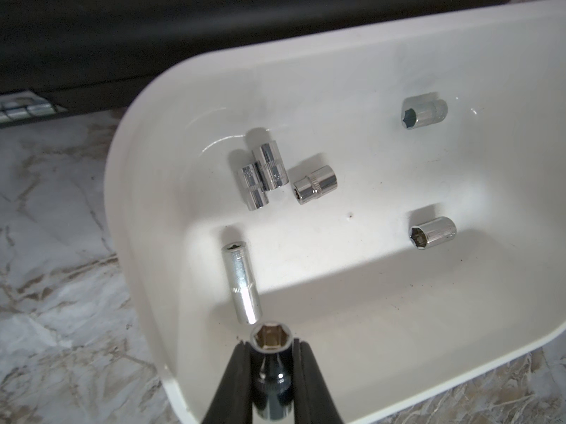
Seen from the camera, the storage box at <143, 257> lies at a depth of 88 mm.
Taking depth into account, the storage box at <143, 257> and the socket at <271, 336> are 56 mm apart.
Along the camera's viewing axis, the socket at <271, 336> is 88 mm out.
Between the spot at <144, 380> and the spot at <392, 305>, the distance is 185 mm.
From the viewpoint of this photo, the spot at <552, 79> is 140 mm away.
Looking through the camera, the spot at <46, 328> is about 136 mm away.
